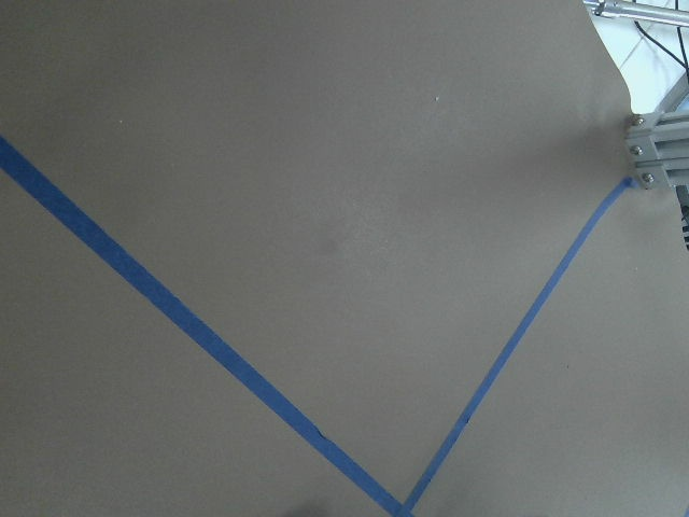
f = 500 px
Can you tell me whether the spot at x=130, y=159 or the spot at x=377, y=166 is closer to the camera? The spot at x=130, y=159.
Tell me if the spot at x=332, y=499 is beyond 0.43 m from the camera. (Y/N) N.
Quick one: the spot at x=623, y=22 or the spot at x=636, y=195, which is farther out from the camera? The spot at x=623, y=22.
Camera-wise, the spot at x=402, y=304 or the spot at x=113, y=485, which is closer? The spot at x=113, y=485.
